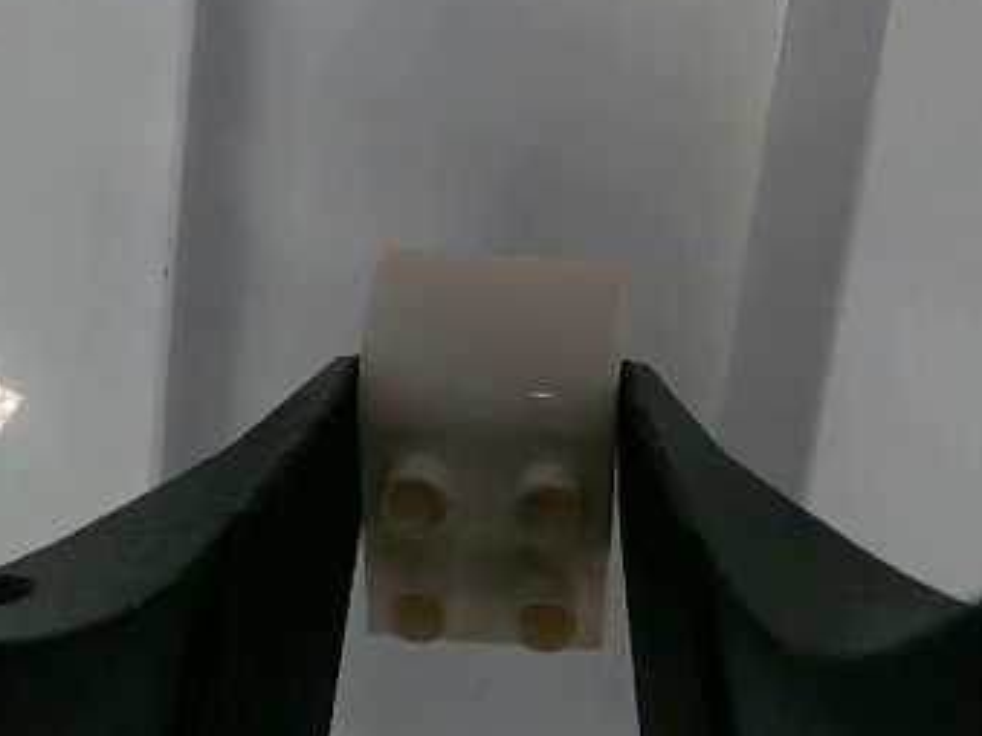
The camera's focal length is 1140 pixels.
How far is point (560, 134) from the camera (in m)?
0.197
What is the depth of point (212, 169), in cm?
18.5
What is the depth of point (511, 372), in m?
0.132
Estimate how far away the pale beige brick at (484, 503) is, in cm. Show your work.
Real size ≈ 4.7 cm
Edges: (479, 642), (494, 260)
Apparent size = sqrt((494 - 479)^2 + (642 - 260)^2) = 382 px
Depth = focal length * real size / apparent size = 1140 * 4.7 / 382 = 14.0 cm
